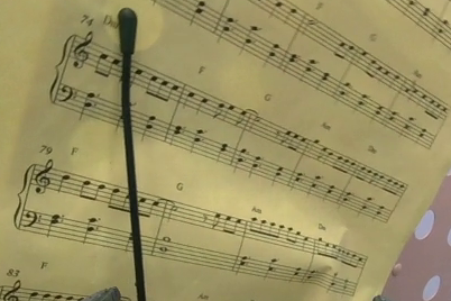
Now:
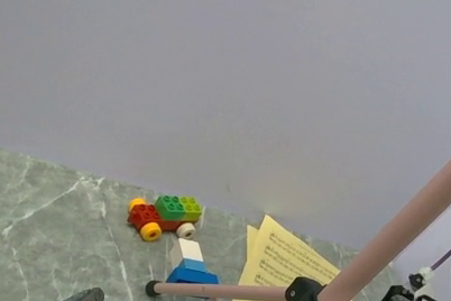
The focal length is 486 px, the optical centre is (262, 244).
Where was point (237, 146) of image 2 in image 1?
out of view
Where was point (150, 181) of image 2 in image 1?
out of view
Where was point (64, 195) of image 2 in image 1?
out of view
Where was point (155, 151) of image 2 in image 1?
out of view
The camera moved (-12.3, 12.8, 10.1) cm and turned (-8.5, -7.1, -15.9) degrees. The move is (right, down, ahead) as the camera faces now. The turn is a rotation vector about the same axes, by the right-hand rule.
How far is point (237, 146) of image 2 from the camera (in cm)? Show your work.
Same point in image 1: out of view, so can't triangulate
Depth: about 77.0 cm
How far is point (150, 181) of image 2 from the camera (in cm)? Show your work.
Same point in image 1: out of view, so can't triangulate
Depth: about 77.0 cm
